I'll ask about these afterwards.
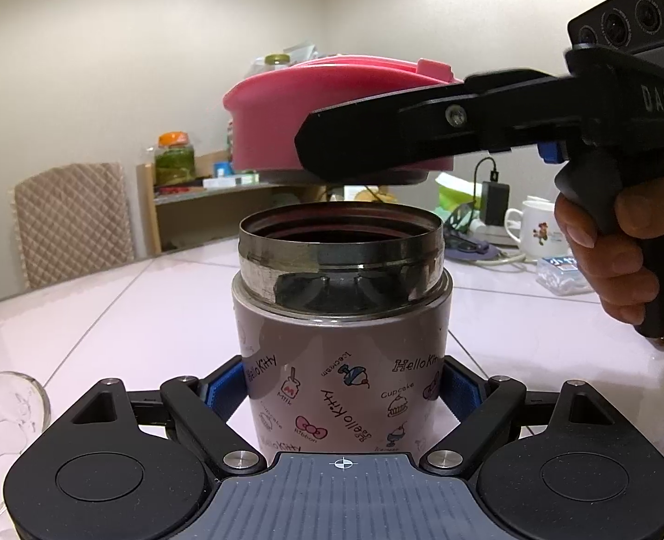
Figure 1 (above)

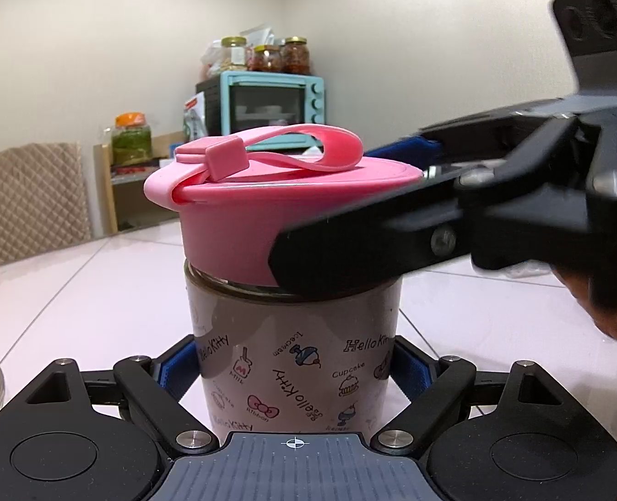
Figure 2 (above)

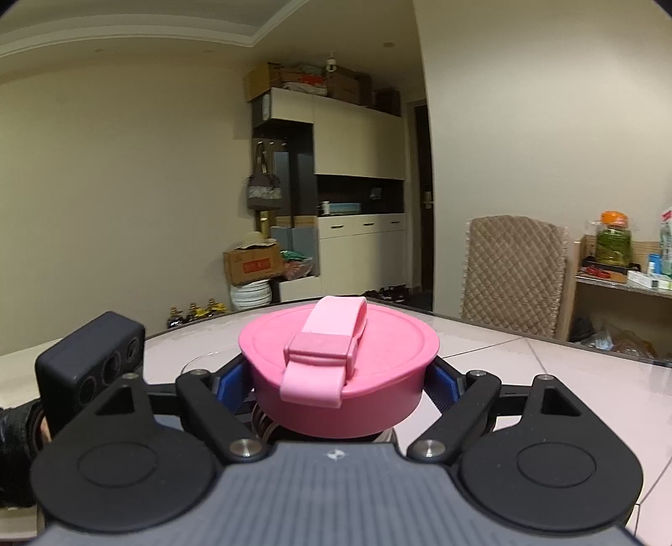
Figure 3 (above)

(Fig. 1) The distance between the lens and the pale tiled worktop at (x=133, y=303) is 13.9 in.
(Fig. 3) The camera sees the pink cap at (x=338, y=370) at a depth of 3.6 in.
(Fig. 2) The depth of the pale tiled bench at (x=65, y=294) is 11.9 in.
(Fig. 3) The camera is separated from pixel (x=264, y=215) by 97.7 in.
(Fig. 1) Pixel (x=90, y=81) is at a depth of 33.8 in.
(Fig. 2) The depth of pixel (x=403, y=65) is 38.0 in.
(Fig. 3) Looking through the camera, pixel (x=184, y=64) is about 68.9 in away.
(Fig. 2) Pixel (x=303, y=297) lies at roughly 3.4 in from the camera.
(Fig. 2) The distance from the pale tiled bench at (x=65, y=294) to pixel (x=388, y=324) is 13.9 in.
